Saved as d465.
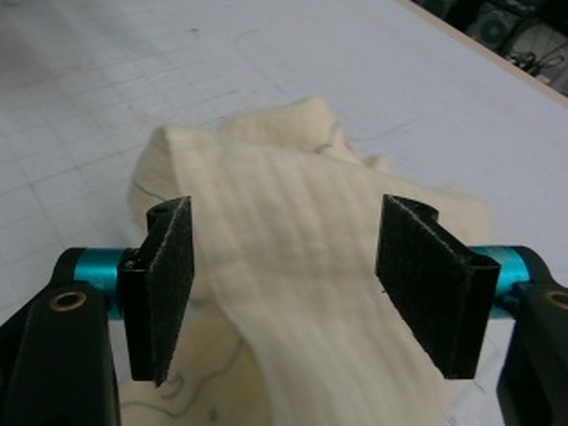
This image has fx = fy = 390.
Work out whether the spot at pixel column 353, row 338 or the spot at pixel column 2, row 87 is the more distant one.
the spot at pixel column 2, row 87
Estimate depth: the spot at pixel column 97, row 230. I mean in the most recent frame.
~0.179 m
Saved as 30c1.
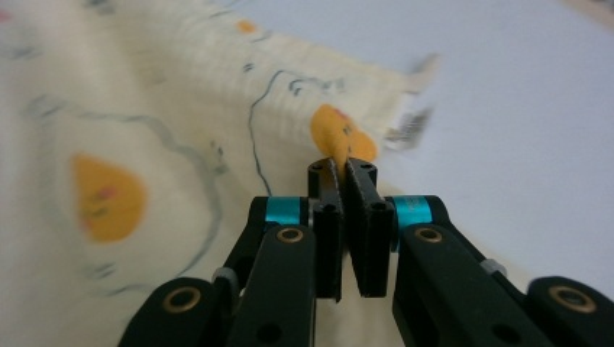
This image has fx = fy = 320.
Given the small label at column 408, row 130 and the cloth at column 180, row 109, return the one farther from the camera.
the small label
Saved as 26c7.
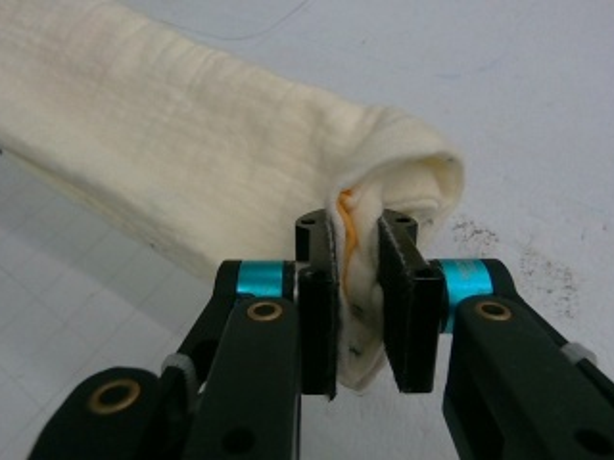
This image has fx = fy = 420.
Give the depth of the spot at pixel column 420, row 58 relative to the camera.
~0.235 m
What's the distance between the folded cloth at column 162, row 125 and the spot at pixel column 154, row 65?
~0.027 m
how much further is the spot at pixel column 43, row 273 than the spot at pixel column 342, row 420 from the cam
~0.041 m
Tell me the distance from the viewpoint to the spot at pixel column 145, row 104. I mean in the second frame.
~0.141 m
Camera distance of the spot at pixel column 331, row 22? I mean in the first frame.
~0.368 m
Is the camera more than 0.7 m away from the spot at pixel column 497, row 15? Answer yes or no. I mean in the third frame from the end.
yes
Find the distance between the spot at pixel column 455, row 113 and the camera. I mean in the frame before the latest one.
~0.181 m
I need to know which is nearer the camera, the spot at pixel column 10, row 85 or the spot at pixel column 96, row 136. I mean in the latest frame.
the spot at pixel column 96, row 136
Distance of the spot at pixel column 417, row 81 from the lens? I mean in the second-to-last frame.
~0.187 m
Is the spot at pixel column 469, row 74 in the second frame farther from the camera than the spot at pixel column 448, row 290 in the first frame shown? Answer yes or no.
yes
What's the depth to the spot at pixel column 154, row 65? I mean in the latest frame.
~0.140 m
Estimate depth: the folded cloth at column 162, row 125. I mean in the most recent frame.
~0.129 m
